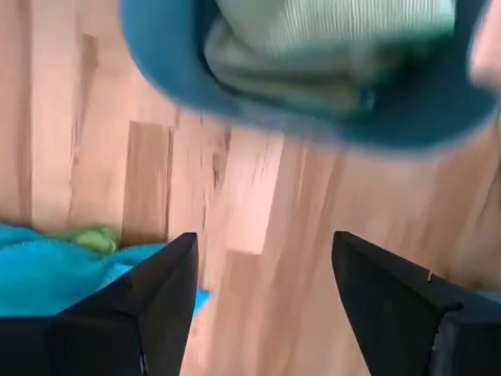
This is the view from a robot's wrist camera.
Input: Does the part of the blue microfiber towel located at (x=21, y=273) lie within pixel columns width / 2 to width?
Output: no
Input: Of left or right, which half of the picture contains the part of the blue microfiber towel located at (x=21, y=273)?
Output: left
